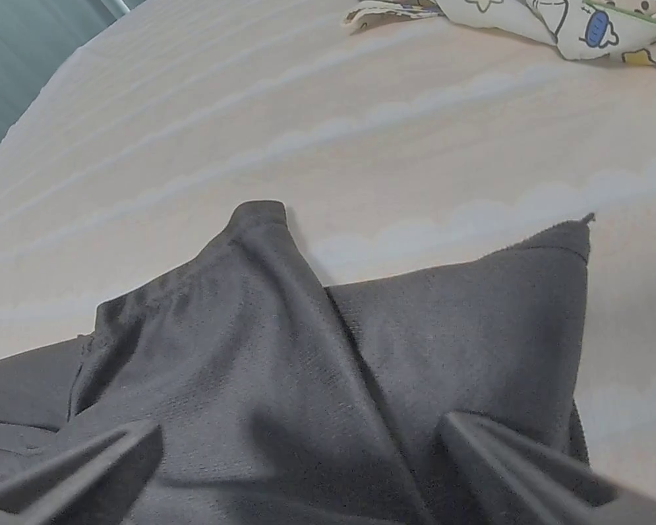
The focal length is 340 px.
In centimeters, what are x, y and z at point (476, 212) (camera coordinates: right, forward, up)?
(5.9, 13.0, 1.9)

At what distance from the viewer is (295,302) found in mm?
134

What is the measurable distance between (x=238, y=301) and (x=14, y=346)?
0.23m

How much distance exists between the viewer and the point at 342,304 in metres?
0.13

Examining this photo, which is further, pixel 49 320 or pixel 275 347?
pixel 49 320

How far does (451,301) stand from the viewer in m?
0.10

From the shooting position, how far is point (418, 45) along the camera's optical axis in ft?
0.63

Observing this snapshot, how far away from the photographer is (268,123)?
0.20 m

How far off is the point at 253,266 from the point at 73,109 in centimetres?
57.2

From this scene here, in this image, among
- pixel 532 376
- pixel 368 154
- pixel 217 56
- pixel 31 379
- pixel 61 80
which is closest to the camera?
pixel 532 376

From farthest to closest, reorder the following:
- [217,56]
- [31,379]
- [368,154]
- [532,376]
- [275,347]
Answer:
[217,56] > [31,379] > [368,154] > [275,347] > [532,376]

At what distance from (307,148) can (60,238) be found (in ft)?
0.79

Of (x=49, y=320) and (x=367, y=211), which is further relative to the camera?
(x=49, y=320)

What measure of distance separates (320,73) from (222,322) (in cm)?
17.2

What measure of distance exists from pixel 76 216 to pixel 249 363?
0.24 metres

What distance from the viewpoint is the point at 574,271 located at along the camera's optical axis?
0.09 meters

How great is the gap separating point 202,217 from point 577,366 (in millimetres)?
183

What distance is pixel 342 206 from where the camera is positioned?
6.05 inches

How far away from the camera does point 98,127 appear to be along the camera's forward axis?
0.34 metres

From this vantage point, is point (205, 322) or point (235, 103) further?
point (235, 103)

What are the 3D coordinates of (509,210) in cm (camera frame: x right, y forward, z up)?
(7.1, 12.5, 2.0)

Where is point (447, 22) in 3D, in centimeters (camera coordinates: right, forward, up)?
(8.3, 19.2, 15.6)

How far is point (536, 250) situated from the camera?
98 millimetres
